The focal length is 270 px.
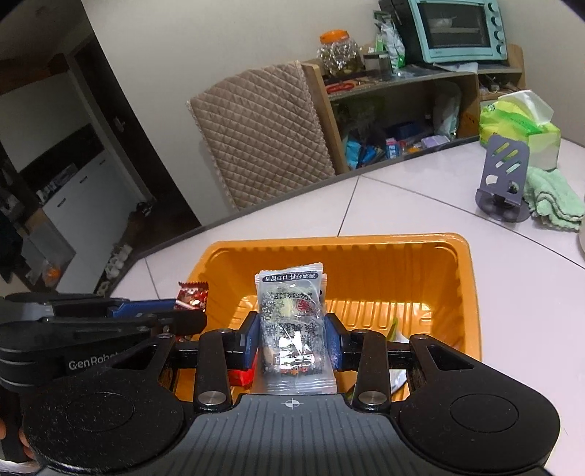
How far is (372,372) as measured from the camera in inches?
2.68

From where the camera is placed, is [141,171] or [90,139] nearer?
[90,139]

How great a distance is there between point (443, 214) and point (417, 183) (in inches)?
3.26

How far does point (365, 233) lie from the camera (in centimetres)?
34.7

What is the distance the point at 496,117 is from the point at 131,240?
2.758m

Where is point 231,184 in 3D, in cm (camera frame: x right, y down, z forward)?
(-24.1, -26.9, 103.4)

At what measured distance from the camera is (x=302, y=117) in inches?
35.49

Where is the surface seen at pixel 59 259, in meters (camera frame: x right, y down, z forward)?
(-1.814, 0.050, 1.540)

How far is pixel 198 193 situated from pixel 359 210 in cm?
114.3

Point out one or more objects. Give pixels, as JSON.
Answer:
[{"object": "clear snack packet", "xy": [290, 322]}]

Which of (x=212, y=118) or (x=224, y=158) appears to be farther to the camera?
(x=224, y=158)

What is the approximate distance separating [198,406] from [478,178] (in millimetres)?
451

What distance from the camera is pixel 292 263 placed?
0.278 metres

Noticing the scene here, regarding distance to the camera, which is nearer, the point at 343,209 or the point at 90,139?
the point at 343,209

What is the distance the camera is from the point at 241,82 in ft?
2.687

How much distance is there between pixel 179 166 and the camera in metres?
1.218

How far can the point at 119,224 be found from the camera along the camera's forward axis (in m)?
2.338

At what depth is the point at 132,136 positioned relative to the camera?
2.404m
